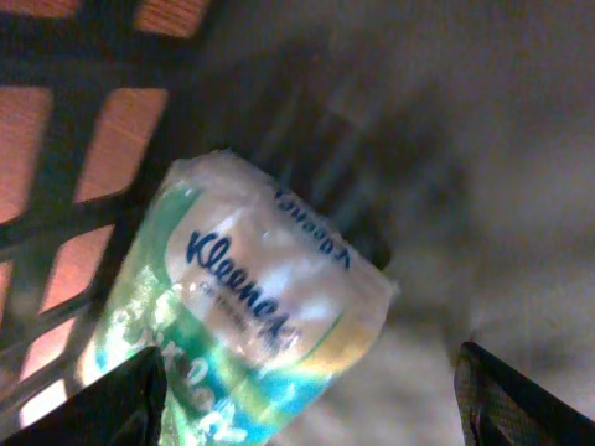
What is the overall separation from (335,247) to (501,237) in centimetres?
3.5

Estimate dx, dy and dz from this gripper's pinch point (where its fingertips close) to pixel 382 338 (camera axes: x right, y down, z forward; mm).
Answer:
(20, -4, 9)

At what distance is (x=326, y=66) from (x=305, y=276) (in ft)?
0.142

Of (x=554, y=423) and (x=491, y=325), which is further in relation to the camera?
(x=491, y=325)

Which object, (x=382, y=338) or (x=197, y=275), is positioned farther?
(x=382, y=338)

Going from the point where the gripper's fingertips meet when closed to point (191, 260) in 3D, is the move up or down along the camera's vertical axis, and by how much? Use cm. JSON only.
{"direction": "up", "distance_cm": 2.6}

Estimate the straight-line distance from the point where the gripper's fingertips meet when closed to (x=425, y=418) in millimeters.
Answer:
41

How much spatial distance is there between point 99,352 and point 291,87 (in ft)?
0.252

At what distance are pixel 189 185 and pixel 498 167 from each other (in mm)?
62

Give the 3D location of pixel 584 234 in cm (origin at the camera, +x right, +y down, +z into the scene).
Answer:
(5.7, 0.2, 7.7)

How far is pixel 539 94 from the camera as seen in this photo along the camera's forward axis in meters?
0.071

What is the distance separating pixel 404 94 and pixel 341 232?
1.35 inches

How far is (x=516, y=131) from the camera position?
75 mm

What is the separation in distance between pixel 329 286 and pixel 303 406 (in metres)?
0.027

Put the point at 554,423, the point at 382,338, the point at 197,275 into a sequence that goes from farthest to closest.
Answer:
the point at 382,338
the point at 197,275
the point at 554,423

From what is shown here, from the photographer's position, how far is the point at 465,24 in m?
0.071

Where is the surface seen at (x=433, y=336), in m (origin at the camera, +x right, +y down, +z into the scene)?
(0.034, 0.028, 0.098)

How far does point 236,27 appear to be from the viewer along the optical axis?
0.282ft

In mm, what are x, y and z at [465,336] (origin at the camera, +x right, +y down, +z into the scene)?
(41, 27, 95)

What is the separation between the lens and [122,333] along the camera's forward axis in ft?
0.304

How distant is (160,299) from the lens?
0.087m

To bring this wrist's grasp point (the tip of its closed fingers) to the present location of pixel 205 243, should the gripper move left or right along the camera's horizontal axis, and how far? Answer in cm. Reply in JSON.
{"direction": "left", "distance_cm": 2.1}

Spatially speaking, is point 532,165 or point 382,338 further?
point 382,338

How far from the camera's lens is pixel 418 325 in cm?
9.9

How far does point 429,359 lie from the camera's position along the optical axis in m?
0.101

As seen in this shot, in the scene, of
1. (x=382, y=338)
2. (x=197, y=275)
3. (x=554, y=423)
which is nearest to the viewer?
(x=554, y=423)

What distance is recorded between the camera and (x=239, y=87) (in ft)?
0.299
